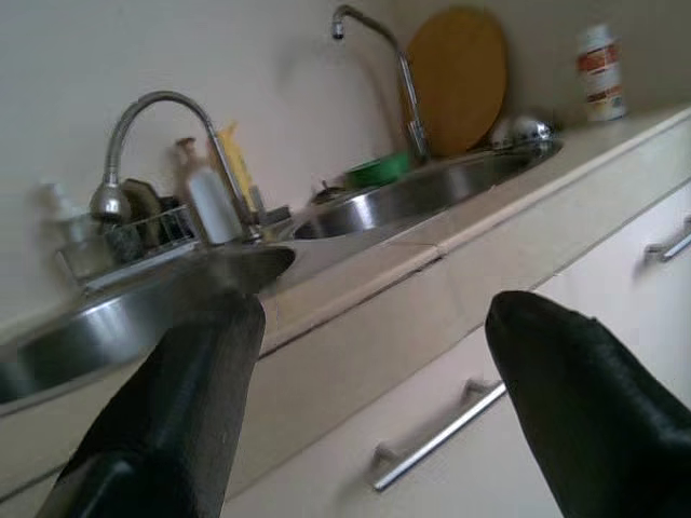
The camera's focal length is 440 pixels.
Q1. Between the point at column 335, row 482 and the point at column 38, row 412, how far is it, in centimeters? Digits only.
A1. 20.9

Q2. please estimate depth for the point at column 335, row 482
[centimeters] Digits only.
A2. 31.6

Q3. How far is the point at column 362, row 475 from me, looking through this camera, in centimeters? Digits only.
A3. 32.6

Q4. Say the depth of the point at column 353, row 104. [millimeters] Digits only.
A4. 938

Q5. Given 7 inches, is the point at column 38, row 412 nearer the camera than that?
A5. No

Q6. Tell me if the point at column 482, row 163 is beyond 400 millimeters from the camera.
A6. Yes

